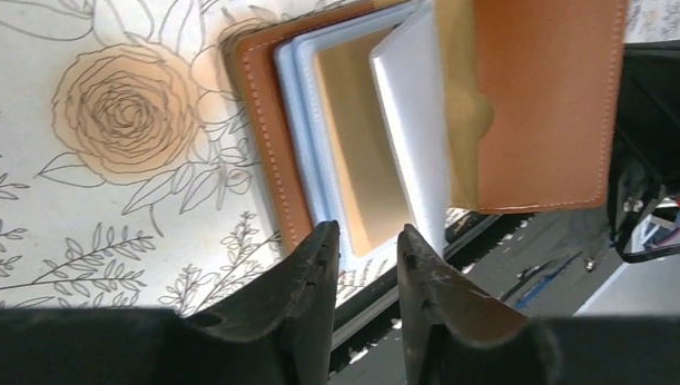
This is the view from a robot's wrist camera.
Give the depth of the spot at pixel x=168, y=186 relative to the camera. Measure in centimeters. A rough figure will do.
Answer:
16
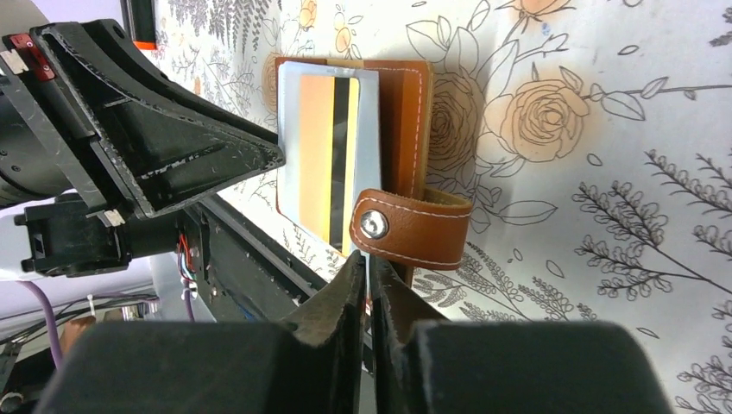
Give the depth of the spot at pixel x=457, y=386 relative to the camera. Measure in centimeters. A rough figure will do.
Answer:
3
